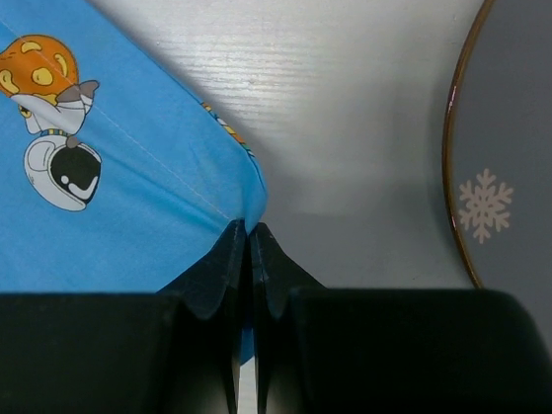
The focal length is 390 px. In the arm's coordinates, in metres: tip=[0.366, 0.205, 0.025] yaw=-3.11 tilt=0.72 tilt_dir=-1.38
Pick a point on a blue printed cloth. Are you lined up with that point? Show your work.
Blue printed cloth: pixel (87, 176)
Where the gripper would land if lowered straight down: (254, 216)
Gap right in the picture: about -0.065 m
Gap up in the picture: about 0.019 m
Picture right, in the arm's axes = (cos(yaw), sin(yaw)) = (cos(-3.11), sin(-3.11)) = (-1.000, -0.032)
Picture up, in the arm's axes = (-sin(yaw), cos(yaw)) = (0.032, -1.000)
Move = gap right * picture right + gap up * picture up = -0.065 * (-1.000, -0.032) + 0.019 * (0.032, -1.000) = (0.066, -0.017) m
Target = tip + move = (0.366, 0.205) + (0.066, -0.017) = (0.432, 0.188) m
Length of the move = sqrt(0.066^2 + (-0.017)^2) = 0.068 m
Lined up (within 0.02 m)? 0.068 >= 0.02, so no
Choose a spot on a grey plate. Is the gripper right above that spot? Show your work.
Grey plate: pixel (506, 118)
Where the gripper would land if lowered straight down: (254, 216)
Gap right in the picture: about 0.090 m
Gap up in the picture: about 0.041 m
Picture right, in the arm's axes = (cos(yaw), sin(yaw)) = (cos(-3.11), sin(-3.11)) = (-1.000, -0.032)
Picture up, in the arm's axes = (-sin(yaw), cos(yaw)) = (0.032, -1.000)
Move = gap right * picture right + gap up * picture up = 0.090 * (-1.000, -0.032) + 0.041 * (0.032, -1.000) = (-0.089, -0.044) m
Target = tip + move = (0.366, 0.205) + (-0.089, -0.044) = (0.277, 0.161) m
Length of the move = sqrt((-0.089)^2 + (-0.044)^2) = 0.099 m
Lined up (within 0.02 m)? 0.099 >= 0.02, so no
